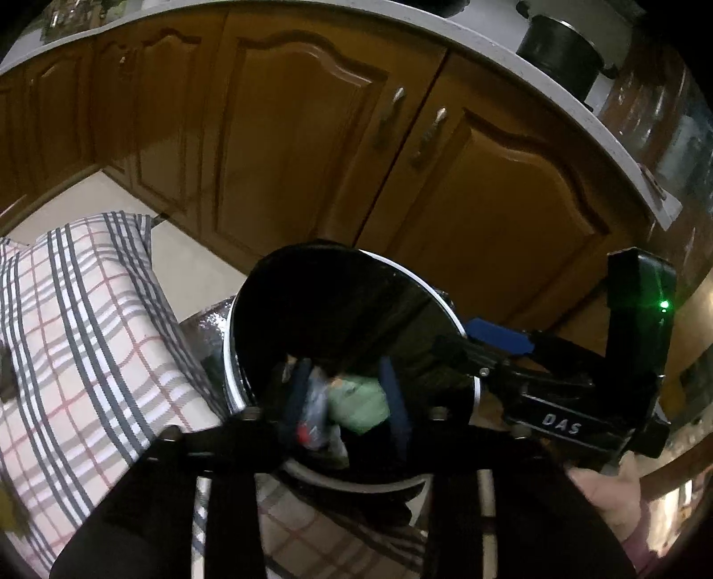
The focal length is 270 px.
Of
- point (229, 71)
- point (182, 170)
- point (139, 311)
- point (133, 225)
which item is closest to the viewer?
point (139, 311)

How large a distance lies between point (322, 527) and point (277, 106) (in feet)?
1.922

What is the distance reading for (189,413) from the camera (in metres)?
0.134

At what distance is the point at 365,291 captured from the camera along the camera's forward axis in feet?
0.890

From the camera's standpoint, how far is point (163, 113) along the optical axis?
522 mm

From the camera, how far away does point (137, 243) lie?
235 millimetres

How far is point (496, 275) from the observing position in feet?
1.516

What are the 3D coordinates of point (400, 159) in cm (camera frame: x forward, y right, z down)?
(40.7, 9.4, -22.0)

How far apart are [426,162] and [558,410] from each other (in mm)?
406

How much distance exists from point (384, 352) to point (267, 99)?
19.33 inches

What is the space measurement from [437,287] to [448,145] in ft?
0.933

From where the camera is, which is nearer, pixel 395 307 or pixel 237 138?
pixel 395 307

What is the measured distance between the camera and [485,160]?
34.7 cm

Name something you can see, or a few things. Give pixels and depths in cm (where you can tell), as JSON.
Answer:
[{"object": "snack wrapper", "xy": [311, 409]}, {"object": "black pot", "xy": [561, 53]}, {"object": "round trash bin", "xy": [250, 311], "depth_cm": 18.1}, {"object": "plaid cloth", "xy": [80, 321]}]

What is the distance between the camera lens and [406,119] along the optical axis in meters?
0.358

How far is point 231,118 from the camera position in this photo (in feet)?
1.546

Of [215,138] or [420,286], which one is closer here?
[420,286]

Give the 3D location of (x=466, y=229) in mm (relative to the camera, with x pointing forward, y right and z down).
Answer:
(436, 216, -111)
